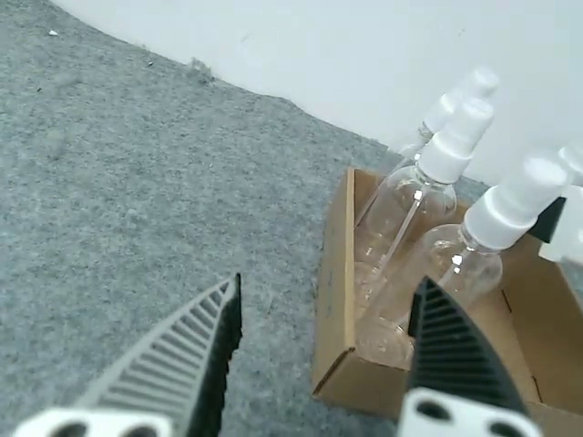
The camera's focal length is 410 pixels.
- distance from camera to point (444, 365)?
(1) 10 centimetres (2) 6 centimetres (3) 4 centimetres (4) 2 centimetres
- (1)
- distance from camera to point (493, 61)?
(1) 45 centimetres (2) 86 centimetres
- (1)
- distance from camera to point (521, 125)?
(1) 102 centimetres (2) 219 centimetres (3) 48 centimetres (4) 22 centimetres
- (3)
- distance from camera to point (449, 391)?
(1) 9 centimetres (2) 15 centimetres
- (1)
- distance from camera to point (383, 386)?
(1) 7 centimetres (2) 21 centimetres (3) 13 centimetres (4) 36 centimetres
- (2)
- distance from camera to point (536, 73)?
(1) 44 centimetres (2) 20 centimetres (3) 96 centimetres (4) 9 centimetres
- (1)
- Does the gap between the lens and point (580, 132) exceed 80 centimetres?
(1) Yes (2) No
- (2)
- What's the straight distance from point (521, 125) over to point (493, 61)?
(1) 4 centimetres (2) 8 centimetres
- (2)
